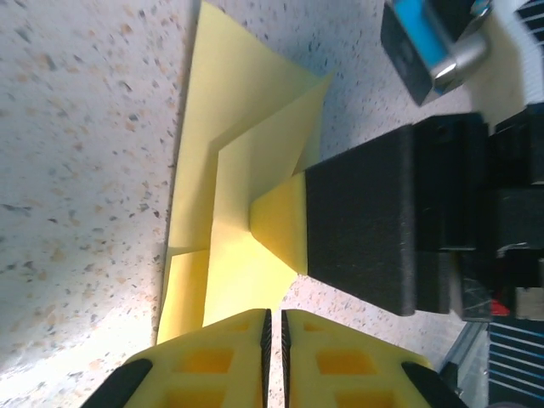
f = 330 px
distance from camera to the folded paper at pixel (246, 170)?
About 15.1 cm from the camera.

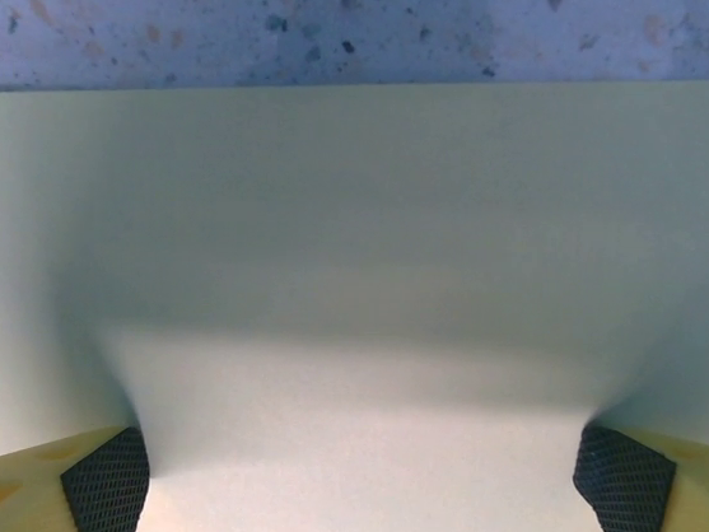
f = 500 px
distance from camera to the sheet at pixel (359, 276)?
About 8.1 cm from the camera.

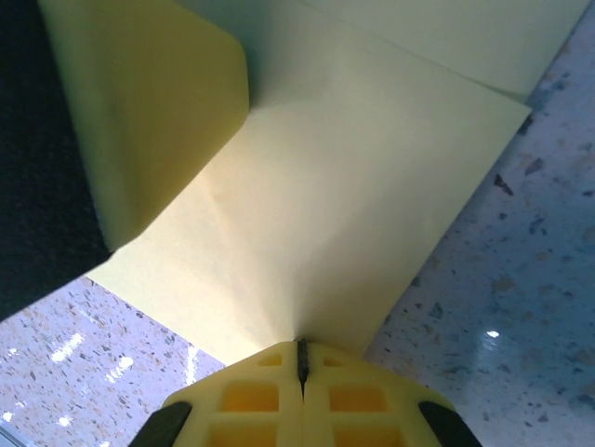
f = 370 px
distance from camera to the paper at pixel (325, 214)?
About 7.8 cm from the camera.

